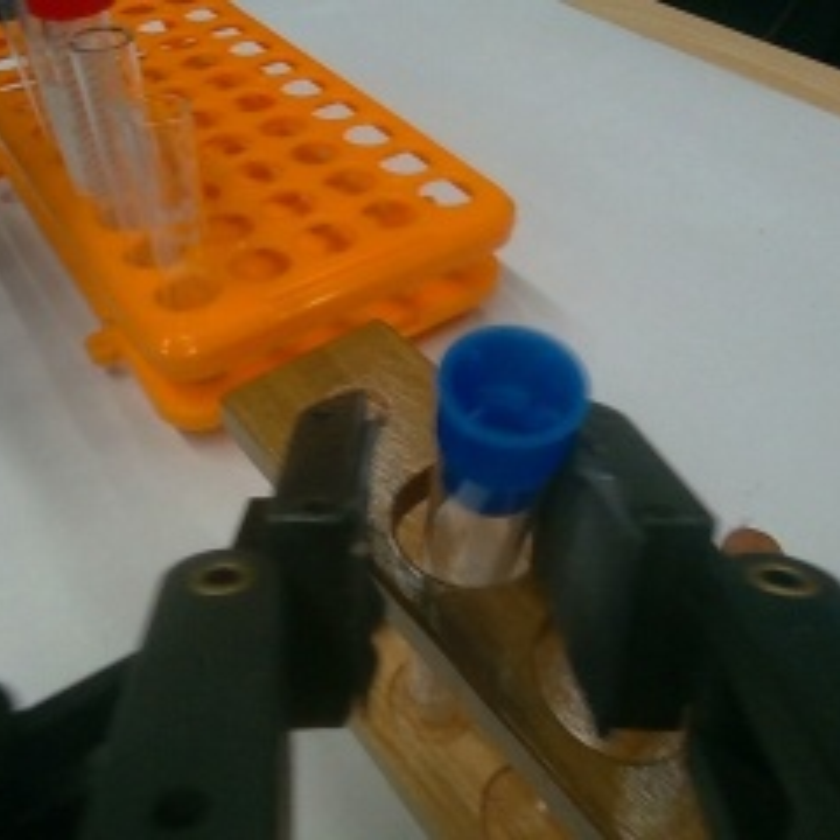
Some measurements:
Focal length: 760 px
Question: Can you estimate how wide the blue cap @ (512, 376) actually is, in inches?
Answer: 0.5 inches

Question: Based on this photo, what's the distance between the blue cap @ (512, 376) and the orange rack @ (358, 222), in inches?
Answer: They're about 6.6 inches apart.

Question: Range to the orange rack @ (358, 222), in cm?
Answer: 23.2 centimetres, roughly.

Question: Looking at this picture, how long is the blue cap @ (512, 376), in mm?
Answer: around 18 millimetres

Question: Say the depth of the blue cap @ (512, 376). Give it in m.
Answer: About 0.074 metres.

